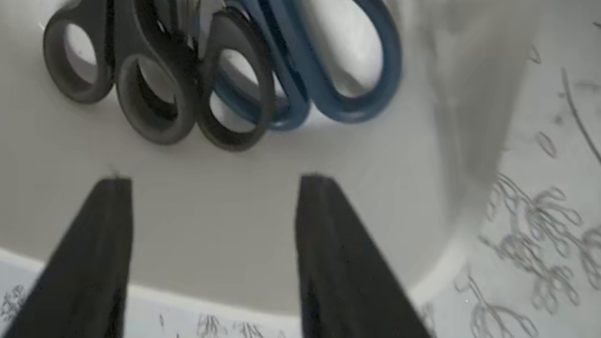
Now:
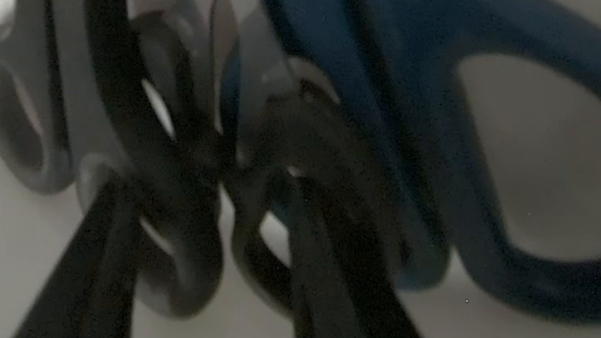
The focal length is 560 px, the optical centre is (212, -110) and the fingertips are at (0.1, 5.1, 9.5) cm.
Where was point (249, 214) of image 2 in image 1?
[206, 84]
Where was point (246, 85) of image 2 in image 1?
[203, 16]
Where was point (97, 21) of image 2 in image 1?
out of view
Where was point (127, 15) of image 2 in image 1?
out of view
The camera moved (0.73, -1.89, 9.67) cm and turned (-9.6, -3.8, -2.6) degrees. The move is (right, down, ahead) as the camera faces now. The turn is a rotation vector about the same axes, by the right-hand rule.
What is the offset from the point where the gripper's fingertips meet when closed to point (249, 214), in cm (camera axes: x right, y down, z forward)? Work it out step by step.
In image 1: (206, 84)
Lens distortion: small
Without the rotation = (206, 84) rotated by (9.6, 3.8, 2.6) degrees = (236, -16)
Parallax in y = -16 - 214 = -230 px
Pixels from centre = -16 - (-110) = 94 px
Depth = (focal length * move down - pixels from centre * move ahead) / parallax = (560 * (-1.89) - 94 * 9.67) / (-230) = (-1058.4 - 908.98) / (-230) = -1967.38 / (-230) = 8.6 cm
Right of the camera ~ 0.6 cm
Down from the camera ~ 4.6 cm
From the fingertips = (right, down, depth) - fingertips = (0.6, 4.6, 8.6) - (0.1, 5.1, 9.5) = (0.5, -0.5, -0.9) cm
Between the fingers? yes
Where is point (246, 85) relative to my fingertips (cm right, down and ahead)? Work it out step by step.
In image 1: (203, 16)
Lens distortion: small
Without the rotation = (203, 16) rotated by (9.6, 3.8, 2.6) degrees = (237, -79)
Parallax in y = -79 - 85 = -164 px
Pixels from centre = -79 - (-110) = 31 px
Depth = (focal length * move down - pixels from centre * move ahead) / parallax = (560 * (-1.89) - 31 * 9.67) / (-164) = (-1058.4 - 299.77) / (-164) = -1358.17 / (-164) = 8.3 cm
Right of the camera ~ 0.5 cm
Down from the camera ~ 2.7 cm
From the fingertips = (right, down, depth) - fingertips = (0.5, 2.7, 8.3) - (0.1, 5.1, 9.5) = (0.4, -2.4, -1.2) cm
Between the fingers? no
